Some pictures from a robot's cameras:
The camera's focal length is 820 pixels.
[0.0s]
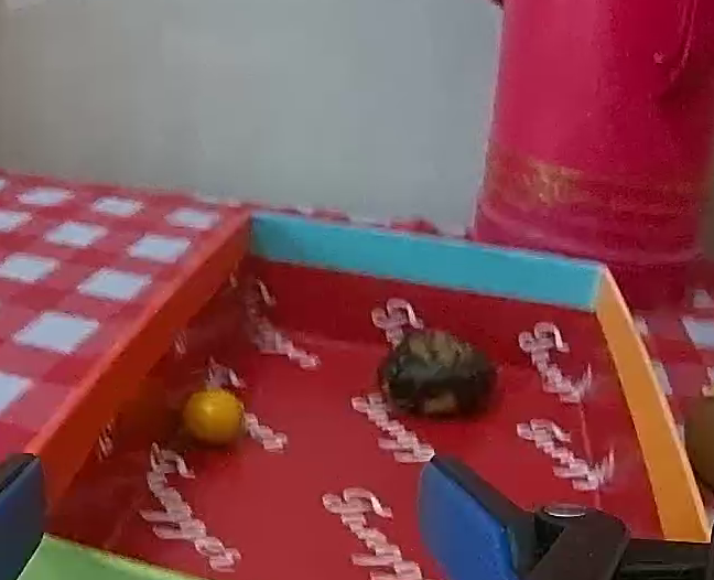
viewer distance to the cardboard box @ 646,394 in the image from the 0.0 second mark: 260 mm
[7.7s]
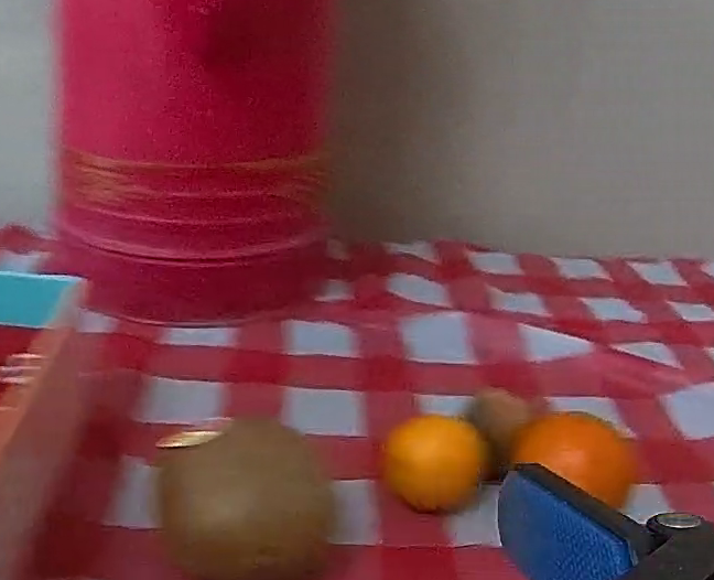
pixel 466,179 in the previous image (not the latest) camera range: 598 mm
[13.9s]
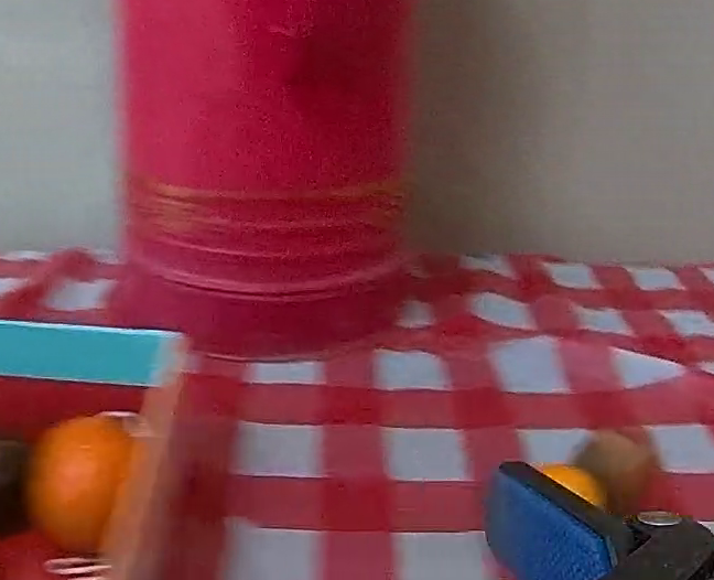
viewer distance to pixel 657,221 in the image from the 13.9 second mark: 519 mm
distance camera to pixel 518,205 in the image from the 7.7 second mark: 534 mm
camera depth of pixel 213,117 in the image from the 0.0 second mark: 610 mm
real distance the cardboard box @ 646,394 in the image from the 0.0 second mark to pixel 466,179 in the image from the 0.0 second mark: 358 mm
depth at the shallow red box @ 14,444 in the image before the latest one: 198 mm
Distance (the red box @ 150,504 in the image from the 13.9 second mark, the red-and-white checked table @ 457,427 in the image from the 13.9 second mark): 160 mm
